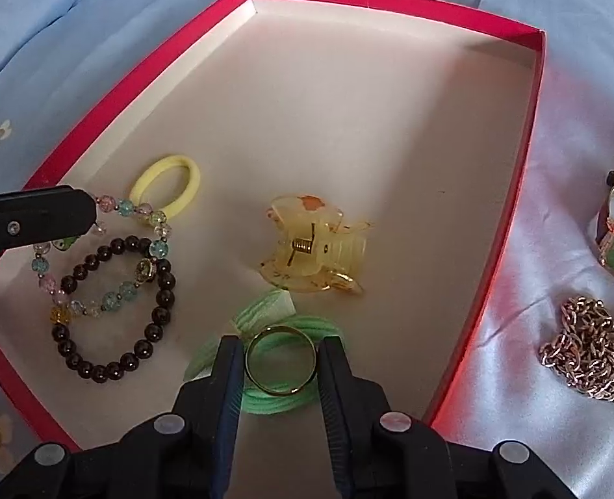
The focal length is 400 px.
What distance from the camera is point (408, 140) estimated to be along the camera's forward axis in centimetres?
17.8

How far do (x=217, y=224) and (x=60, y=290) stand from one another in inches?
3.20

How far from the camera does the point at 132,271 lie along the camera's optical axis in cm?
16.4

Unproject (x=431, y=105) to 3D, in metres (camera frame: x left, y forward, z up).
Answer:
(-0.064, 0.188, 0.073)

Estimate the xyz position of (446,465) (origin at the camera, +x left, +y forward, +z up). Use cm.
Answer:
(-2.7, 6.5, -4.1)

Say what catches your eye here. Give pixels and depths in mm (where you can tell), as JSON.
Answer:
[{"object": "silver chain", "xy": [597, 351]}, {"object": "red-rimmed box", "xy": [398, 2], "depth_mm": 210}, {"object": "yellow hair tie", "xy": [164, 183]}, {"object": "green hair tie", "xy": [274, 351]}, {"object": "dark bead bracelet", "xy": [154, 332]}, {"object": "pastel bead bracelet", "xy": [99, 254]}]

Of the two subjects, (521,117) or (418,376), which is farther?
(521,117)

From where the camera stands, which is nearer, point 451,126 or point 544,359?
point 544,359

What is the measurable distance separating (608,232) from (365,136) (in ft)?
0.392

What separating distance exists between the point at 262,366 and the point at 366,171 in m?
0.096

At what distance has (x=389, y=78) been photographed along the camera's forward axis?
8.01 inches

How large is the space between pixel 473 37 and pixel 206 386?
0.231m

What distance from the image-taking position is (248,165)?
0.609ft

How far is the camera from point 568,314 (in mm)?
126

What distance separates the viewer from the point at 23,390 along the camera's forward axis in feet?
0.407

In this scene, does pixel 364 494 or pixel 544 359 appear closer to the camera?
pixel 364 494

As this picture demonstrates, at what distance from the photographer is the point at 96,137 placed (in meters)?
0.198

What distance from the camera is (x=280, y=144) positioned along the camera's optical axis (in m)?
0.190
